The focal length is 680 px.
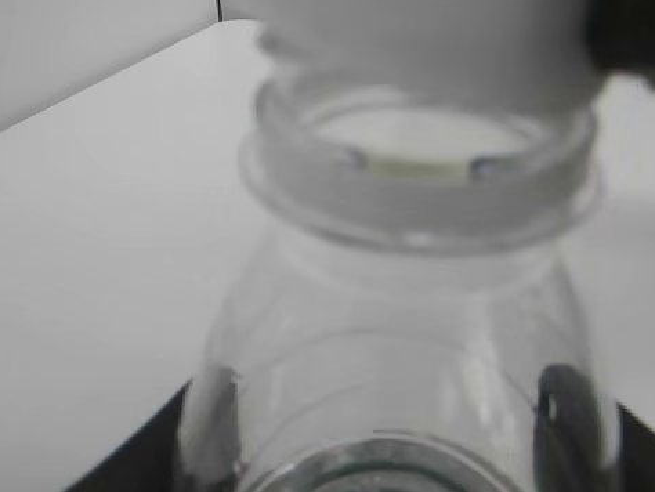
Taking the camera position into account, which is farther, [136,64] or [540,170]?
[136,64]

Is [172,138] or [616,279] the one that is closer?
[616,279]

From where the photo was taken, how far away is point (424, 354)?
270mm

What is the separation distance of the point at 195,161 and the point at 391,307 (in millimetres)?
184

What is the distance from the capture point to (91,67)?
0.547 m

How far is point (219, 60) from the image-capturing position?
0.580 meters

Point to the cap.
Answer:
[416,6]

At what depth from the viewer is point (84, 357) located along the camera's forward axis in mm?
277

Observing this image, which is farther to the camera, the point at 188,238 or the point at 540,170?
the point at 540,170

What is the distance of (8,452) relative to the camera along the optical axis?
0.784ft

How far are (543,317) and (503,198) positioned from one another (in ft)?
0.330

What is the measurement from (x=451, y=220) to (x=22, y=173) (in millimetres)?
251

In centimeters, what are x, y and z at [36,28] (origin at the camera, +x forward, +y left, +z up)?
(48.9, 20.3, 15.3)

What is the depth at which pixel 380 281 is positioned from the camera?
0.314 metres

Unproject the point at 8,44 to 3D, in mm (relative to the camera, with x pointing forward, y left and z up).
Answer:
(470, 213, 135)

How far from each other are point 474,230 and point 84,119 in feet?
0.936

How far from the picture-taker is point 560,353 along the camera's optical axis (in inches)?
10.64

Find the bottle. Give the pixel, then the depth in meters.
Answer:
(400, 322), 0.288 meters

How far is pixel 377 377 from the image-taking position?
257mm
